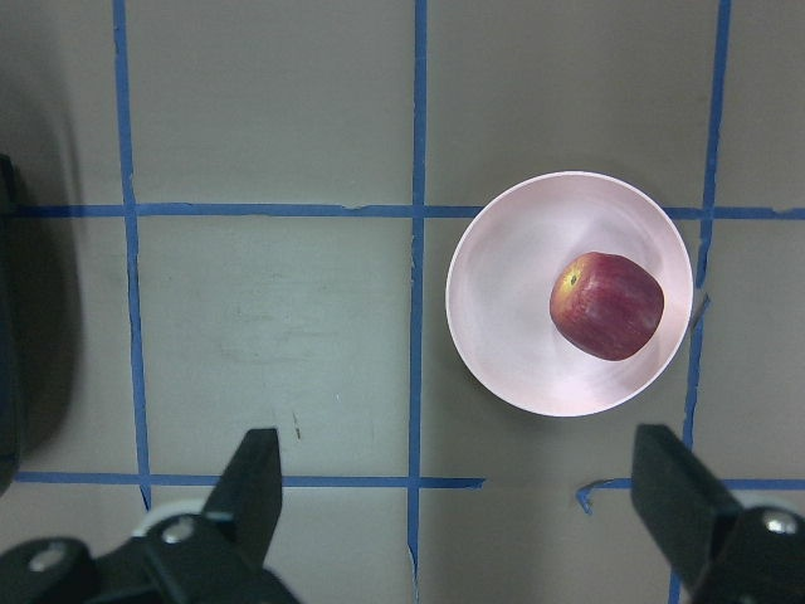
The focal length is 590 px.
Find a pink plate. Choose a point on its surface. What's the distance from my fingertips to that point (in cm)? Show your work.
Where the fingertips would meet: pixel (455, 442), depth ≈ 15.9 cm
Pink plate: pixel (557, 217), depth ≈ 48.2 cm
Ahead = object depth − fingertip depth = 48.2 − 15.9 = 32.3 cm
Right of the fingertips ≈ 10.7 cm
Down from the fingertips ≈ -10.7 cm
Distance = √(ahead² + right² + down²) = √(32.3² + 10.7² + (-10.7)²) = 35.7 cm
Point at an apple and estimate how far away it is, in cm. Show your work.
Position in the image: (608, 302)
Opposite edges: (561, 275), (652, 335)
Span in pixels = √((652 − 561)² + (335 − 275)²) = 109 px
Real span ≈ 7.9 cm
Distance from the camera = focal length × real span / span in pixels = 590 × 7.9 / 109 = 42.8 cm
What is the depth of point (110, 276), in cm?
49.4
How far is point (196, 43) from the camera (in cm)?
46.8
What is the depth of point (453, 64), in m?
0.470
